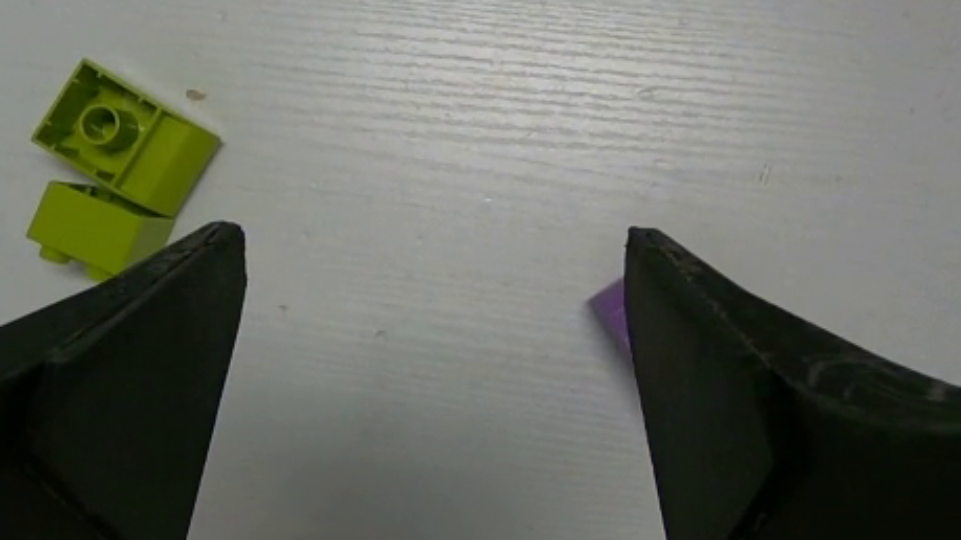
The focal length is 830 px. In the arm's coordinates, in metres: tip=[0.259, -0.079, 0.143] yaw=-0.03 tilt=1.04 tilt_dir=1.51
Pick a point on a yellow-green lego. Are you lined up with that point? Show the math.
Yellow-green lego: pixel (86, 227)
Spot straight below the gripper: (425, 260)
Error right in the picture ~ -0.104 m
Error up in the picture ~ 0.009 m
Picture right, in the arm's axes = (cos(yaw), sin(yaw)) = (cos(-0.03), sin(-0.03)) = (1.000, -0.030)
Picture up, in the arm's axes = (-sin(yaw), cos(yaw)) = (0.030, 1.000)
Move = error right * picture right + error up * picture up = -0.104 * (1.000, -0.030) + 0.009 * (0.030, 1.000) = (-0.104, 0.012) m
New position = tip + move = (0.259, -0.079) + (-0.104, 0.012) = (0.155, -0.067) m
Length of the move = sqrt((-0.104)**2 + 0.012**2) = 0.105 m
Lined up (within 0.02 m)? 0.105 >= 0.02, so no
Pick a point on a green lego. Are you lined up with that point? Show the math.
Green lego: pixel (132, 145)
Spot straight below the gripper: (425, 260)
Error right in the picture ~ -0.097 m
Error up in the picture ~ 0.037 m
Picture right, in the arm's axes = (cos(yaw), sin(yaw)) = (cos(-0.03), sin(-0.03)) = (1.000, -0.030)
Picture up, in the arm's axes = (-sin(yaw), cos(yaw)) = (0.030, 1.000)
Move = error right * picture right + error up * picture up = -0.097 * (1.000, -0.030) + 0.037 * (0.030, 1.000) = (-0.096, 0.040) m
New position = tip + move = (0.259, -0.079) + (-0.096, 0.040) = (0.163, -0.039) m
Length of the move = sqrt((-0.096)**2 + 0.040**2) = 0.104 m
Lined up (within 0.02 m)? 0.104 >= 0.02, so no
